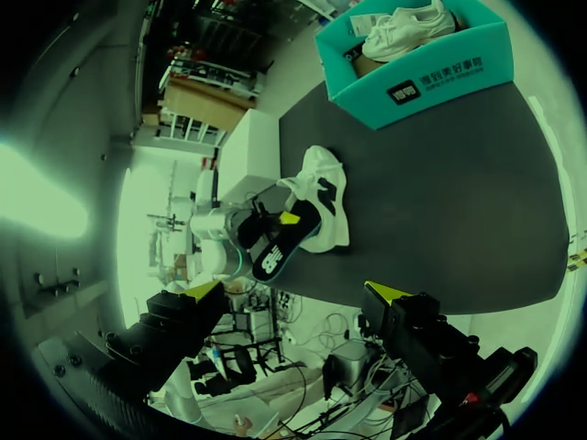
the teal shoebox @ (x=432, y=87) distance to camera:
9.0 in
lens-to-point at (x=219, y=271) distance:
19.5 in
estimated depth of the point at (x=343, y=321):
51.3 in
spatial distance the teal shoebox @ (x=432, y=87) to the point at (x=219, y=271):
25.9 in
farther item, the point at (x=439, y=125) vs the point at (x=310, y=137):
the point at (x=310, y=137)
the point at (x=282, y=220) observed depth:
17.3 in
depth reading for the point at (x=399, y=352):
2.4 in
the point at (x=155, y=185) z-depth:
145.0 in
